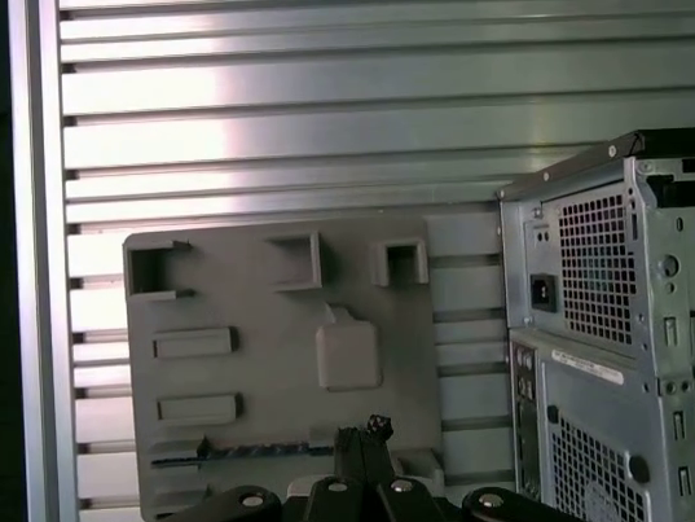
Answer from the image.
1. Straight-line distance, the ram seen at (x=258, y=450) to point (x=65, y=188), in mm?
about 236 millimetres
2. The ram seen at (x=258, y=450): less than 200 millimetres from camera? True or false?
false
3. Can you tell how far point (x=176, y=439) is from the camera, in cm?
about 35.7 centimetres
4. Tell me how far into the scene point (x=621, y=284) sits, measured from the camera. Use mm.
about 253 millimetres
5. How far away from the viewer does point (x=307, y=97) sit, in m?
about 0.374 metres
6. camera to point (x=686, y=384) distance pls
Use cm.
about 21.3 centimetres
